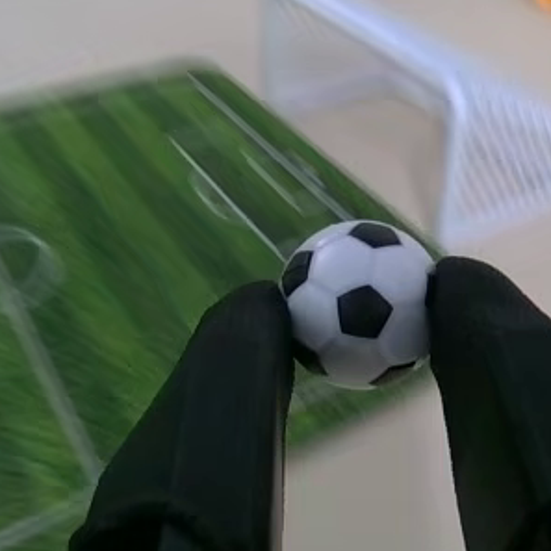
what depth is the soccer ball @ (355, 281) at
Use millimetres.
91 millimetres
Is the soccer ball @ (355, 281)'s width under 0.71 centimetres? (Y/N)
N
